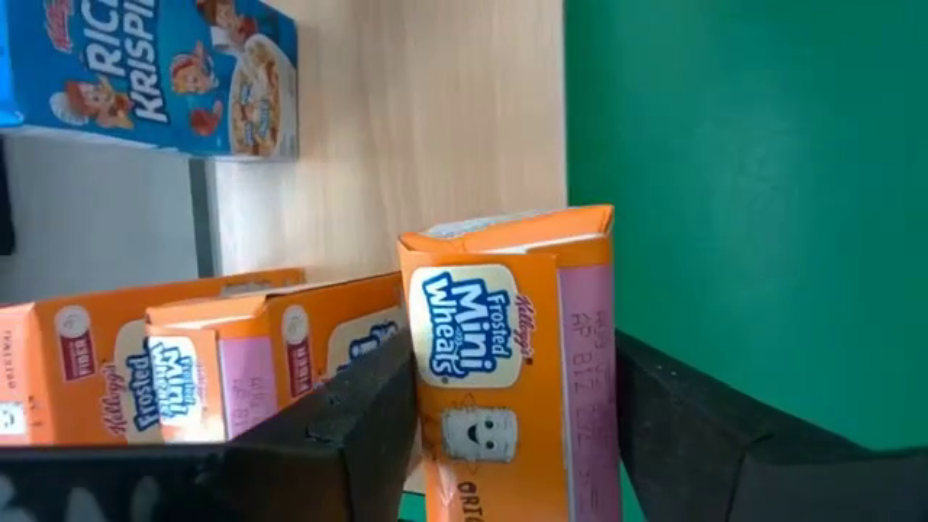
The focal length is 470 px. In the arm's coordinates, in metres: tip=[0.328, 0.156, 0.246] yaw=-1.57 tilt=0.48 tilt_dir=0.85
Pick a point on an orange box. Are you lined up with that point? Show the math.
Orange box: at (508, 276)
Where the gripper would land: (511, 346)
Error right in the image ≈ 0.007 m
Error up in the image ≈ 0.018 m
Image right, in the arm's axes = (cos(yaw), sin(yaw)) = (cos(-1.57), sin(-1.57)) = (0.001, -1.000)
Image up, in the arm's axes = (-sin(yaw), cos(yaw)) = (1.000, 0.001)
Move = error right × image right + error up × image up = 0.007 × (0.001, -1.000) + 0.018 × (1.000, 0.001) = (0.018, -0.007) m
New position = tip + move = (0.328, 0.156) + (0.018, -0.007) = (0.346, 0.149) m
Distance to move = √(0.018² + (-0.007)²) = 0.019 m
Lined up (within 0.02 m)? 0.019 < 0.02, so yes
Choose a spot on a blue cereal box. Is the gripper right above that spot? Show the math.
Blue cereal box: at (147, 73)
Where the gripper would land: (511, 346)
Error right in the image ≈ -0.140 m
Error up in the image ≈ 0.087 m
Image right, in the arm's axes = (cos(yaw), sin(yaw)) = (cos(-1.57), sin(-1.57)) = (0.001, -1.000)
Image up, in the arm's axes = (-sin(yaw), cos(yaw)) = (1.000, 0.001)
Move = error right × image right + error up × image up = -0.140 × (0.001, -1.000) + 0.087 × (1.000, 0.001) = (0.087, 0.140) m
New position = tip + move = (0.328, 0.156) + (0.087, 0.140) = (0.415, 0.296) m
Distance to move = √(0.087² + 0.140²) = 0.165 m
Lined up (within 0.02 m)? 0.165 ≥ 0.02, so no
